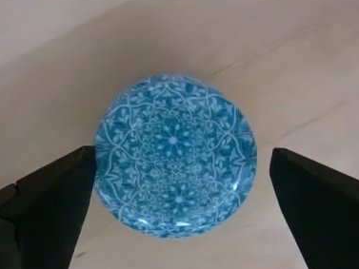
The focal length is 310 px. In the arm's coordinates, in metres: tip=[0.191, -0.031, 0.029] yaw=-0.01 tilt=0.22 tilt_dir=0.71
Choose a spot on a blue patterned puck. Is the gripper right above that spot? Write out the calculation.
Blue patterned puck: at (173, 156)
Going straight down, the gripper lands at: (179, 155)
Gap right in the image ≈ -0.002 m
Gap up in the image ≈ -0.001 m
Image right, in the arm's axes = (cos(yaw), sin(yaw)) = (cos(-0.01), sin(-0.01)) = (1.000, -0.010)
Image up, in the arm's axes = (-sin(yaw), cos(yaw)) = (0.010, 1.000)
Move = gap right × image right + gap up × image up = -0.002 × (1.000, -0.010) + (-0.001) × (0.010, 1.000) = (-0.002, -0.001) m
Goal = tip + move = (0.191, -0.031) + (-0.002, -0.001) = (0.189, -0.032) m
Length of the move = √((-0.002)² + (-0.001)²) = 0.002 m
Lined up (within 0.02 m)? 0.002 < 0.02, so yes
